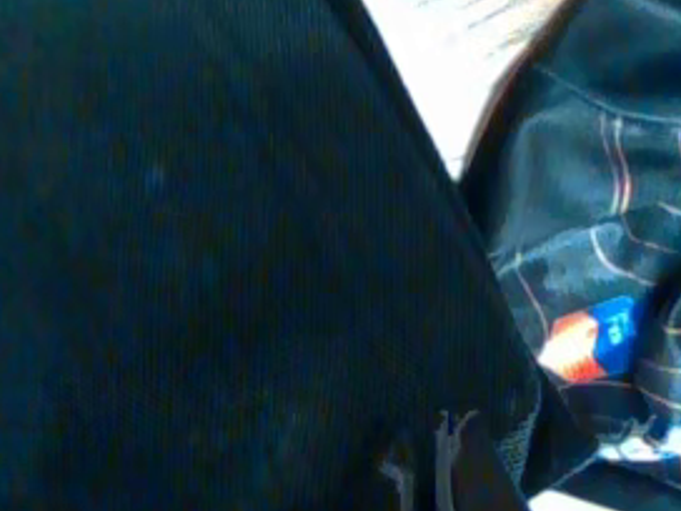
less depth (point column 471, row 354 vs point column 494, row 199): Point column 471, row 354
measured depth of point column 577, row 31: 173 mm
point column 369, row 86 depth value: 162 mm
